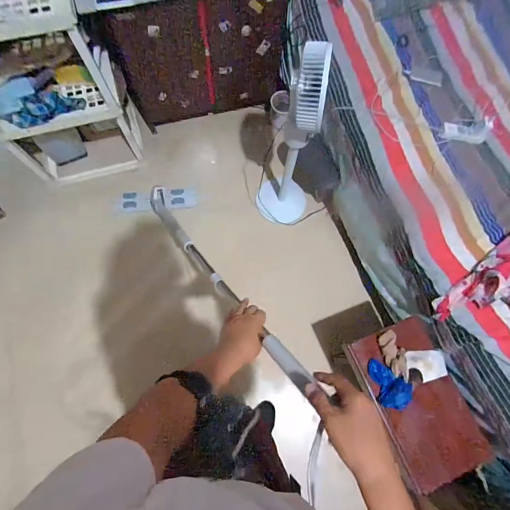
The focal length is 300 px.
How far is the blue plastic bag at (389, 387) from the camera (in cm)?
93.0
